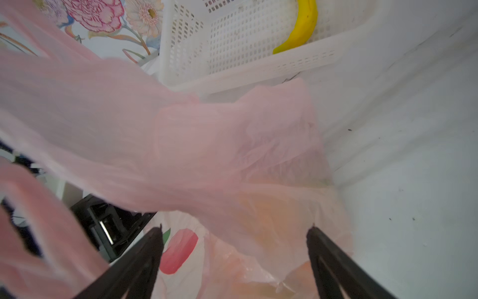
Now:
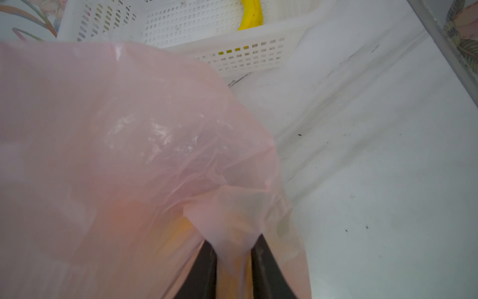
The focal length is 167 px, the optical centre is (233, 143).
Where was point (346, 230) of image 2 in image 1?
[389, 218]
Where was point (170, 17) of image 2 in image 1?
[230, 23]
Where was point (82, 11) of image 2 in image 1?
[172, 40]
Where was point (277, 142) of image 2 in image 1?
[327, 136]
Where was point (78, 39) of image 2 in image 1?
[172, 63]
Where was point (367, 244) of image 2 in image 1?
[411, 232]
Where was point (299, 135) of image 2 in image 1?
[349, 130]
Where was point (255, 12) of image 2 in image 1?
[309, 13]
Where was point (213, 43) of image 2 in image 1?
[271, 62]
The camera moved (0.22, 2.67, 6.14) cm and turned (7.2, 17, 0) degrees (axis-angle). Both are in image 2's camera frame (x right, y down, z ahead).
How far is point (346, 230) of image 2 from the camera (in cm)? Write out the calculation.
In image 1: (389, 218)
Lens distortion: small, but non-square pixels can throw off triangulation
Depth ≈ 19.8 cm
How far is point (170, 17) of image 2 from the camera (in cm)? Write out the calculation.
In image 1: (230, 23)
Lens distortion: small, but non-square pixels can throw off triangulation
Depth ≈ 33.6 cm
